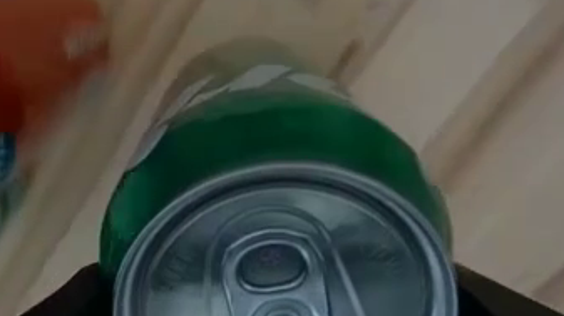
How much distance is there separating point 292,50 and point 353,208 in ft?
0.503

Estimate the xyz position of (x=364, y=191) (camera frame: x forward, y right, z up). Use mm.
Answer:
(84, 12, -5)

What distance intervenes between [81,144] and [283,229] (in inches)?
6.97

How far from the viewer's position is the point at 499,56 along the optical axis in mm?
238

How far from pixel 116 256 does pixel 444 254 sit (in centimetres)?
5.2

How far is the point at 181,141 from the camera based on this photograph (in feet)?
0.298

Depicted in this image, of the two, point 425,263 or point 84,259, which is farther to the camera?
point 84,259

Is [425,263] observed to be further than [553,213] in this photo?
No

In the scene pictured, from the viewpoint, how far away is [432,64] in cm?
23.7

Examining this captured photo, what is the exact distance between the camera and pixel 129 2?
0.219 meters

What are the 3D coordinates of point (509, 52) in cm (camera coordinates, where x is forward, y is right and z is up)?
(23.8, 9.1, 4.2)

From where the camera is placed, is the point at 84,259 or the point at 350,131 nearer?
the point at 350,131

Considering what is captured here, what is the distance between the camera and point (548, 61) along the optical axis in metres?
0.240

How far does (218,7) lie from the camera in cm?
22.3

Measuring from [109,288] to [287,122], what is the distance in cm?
4.1

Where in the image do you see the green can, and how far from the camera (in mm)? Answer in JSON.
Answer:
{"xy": [280, 301], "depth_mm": 89}

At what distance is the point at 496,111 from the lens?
246 mm

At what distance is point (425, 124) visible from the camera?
24.6cm
